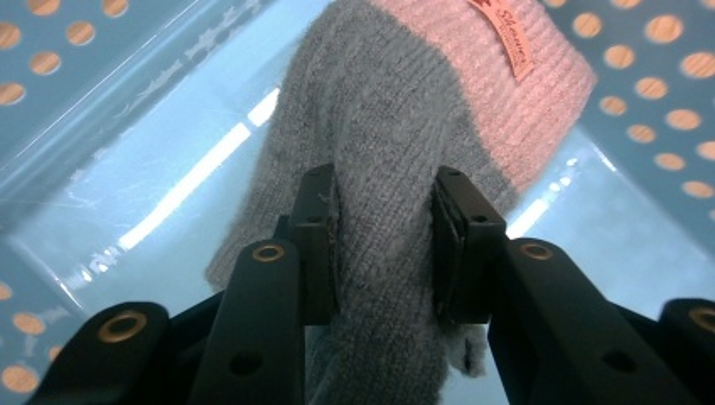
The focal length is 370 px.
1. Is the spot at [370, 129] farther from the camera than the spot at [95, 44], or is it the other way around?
the spot at [95, 44]
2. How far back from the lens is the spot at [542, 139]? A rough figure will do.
12 cm
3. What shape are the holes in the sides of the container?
Round.
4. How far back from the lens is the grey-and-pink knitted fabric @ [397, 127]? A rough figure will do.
10 cm
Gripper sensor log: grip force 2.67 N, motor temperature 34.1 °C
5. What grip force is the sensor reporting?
The sensor reports a grip force of 2.67 N.
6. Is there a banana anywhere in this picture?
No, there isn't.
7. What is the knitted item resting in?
A light blue plastic basket.
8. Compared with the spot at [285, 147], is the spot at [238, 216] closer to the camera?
no
